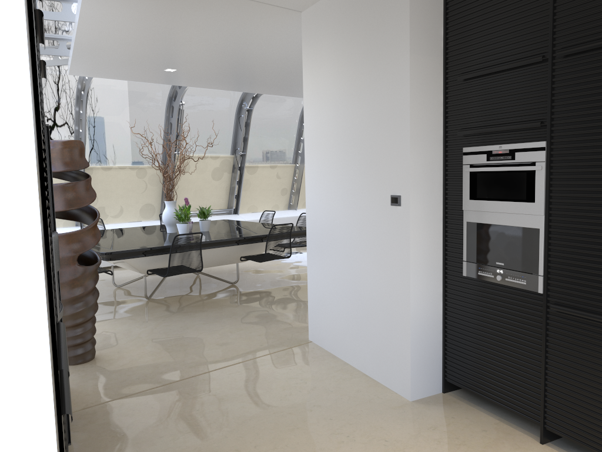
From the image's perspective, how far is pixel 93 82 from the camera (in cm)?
818

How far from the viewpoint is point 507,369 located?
10.1 feet

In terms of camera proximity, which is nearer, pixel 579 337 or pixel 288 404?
pixel 579 337

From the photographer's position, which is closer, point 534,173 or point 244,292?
point 534,173

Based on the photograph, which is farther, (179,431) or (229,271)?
(229,271)

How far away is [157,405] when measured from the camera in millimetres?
3477

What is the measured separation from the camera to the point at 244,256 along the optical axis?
268 inches

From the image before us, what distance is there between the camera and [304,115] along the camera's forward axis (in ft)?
15.0

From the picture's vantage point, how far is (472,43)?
313cm

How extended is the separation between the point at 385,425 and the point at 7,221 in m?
2.67

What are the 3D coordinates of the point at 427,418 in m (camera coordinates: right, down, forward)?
(0.78, 1.18, 3.20)

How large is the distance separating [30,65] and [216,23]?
3997 mm

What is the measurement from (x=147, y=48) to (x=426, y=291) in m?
4.06

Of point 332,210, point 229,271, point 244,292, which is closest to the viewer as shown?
point 332,210

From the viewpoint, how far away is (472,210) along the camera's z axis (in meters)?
3.22

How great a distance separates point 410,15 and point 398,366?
7.46 feet

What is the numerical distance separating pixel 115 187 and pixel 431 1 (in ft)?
23.3

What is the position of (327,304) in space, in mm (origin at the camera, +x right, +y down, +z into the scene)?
(227, 665, 4417)

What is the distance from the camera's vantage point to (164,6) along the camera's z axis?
427 centimetres

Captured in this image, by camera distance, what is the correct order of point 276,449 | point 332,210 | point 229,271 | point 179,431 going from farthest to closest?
point 229,271
point 332,210
point 179,431
point 276,449

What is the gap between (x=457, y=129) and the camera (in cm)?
330

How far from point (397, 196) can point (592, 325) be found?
4.46 ft

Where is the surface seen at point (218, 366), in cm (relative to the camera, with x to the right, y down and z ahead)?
(-65, 112, 416)
